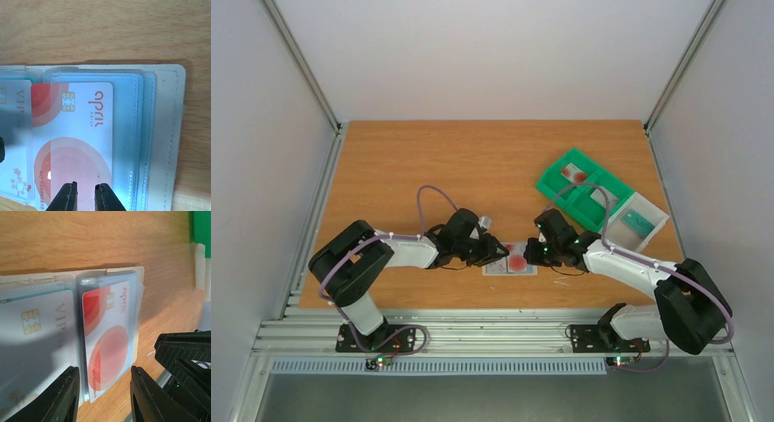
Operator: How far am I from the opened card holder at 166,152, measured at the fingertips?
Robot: Distance from the fingertips to the opened card holder at 166,152: 4.9 cm.
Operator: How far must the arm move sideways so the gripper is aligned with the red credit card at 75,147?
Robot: I need to move sideways to line up with the red credit card at 75,147, and the move is 0.6 cm left.
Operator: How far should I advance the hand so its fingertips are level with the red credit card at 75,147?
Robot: In the pointing direction, the distance still to close between the jaws and the red credit card at 75,147 is 3.6 cm.
